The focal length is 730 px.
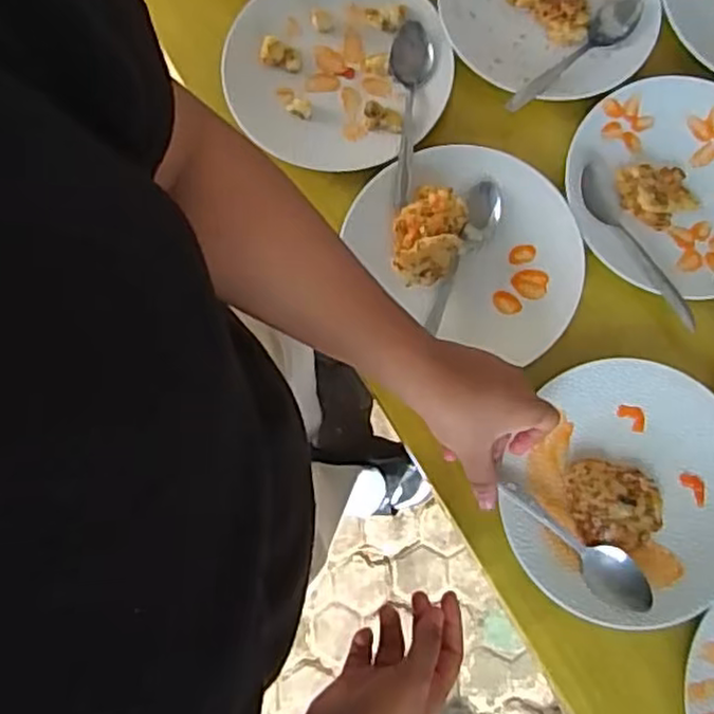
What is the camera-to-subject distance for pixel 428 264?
0.60m

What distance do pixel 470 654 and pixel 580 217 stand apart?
1.01 meters

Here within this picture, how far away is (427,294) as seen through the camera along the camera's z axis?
2.008 ft

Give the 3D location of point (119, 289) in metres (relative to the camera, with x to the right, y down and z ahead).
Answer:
(-0.097, -0.029, 0.314)

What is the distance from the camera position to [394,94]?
645mm

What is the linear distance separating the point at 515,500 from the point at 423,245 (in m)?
0.22

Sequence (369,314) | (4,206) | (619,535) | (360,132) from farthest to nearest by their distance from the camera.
1. (360,132)
2. (619,535)
3. (369,314)
4. (4,206)

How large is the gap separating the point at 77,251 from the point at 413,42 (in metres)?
0.44

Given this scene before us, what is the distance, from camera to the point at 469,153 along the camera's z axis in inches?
24.24

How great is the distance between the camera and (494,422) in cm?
50.6

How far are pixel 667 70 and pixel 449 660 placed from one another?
530 millimetres

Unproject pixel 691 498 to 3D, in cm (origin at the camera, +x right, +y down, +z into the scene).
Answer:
(27.6, 11.6, 57.8)

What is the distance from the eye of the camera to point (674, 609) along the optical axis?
556 mm

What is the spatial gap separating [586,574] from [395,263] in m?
0.29

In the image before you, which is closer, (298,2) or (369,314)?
(369,314)

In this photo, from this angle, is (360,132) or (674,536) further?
(360,132)

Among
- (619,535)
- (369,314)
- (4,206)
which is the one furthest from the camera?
(619,535)

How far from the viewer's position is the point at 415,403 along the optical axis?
1.605 feet

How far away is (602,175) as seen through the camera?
0.60m

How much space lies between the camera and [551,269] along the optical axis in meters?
0.61

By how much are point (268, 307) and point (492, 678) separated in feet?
3.72

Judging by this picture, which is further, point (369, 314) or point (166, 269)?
point (369, 314)

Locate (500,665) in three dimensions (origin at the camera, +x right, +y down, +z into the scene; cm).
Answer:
(27.1, 56.5, 135.4)
